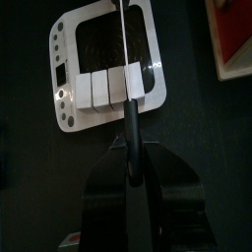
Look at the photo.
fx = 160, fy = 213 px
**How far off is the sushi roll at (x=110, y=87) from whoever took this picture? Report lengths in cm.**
19.9

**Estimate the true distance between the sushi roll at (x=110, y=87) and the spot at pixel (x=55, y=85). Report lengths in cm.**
13.4

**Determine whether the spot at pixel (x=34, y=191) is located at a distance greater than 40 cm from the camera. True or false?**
false

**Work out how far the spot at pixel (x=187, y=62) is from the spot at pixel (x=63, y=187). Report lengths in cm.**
27.2

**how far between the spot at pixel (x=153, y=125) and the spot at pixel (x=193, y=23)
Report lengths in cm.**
15.7

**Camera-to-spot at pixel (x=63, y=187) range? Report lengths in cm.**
26.9

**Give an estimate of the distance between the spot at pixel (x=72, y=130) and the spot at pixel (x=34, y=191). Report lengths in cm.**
11.2

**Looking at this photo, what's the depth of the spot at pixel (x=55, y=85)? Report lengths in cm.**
27.7

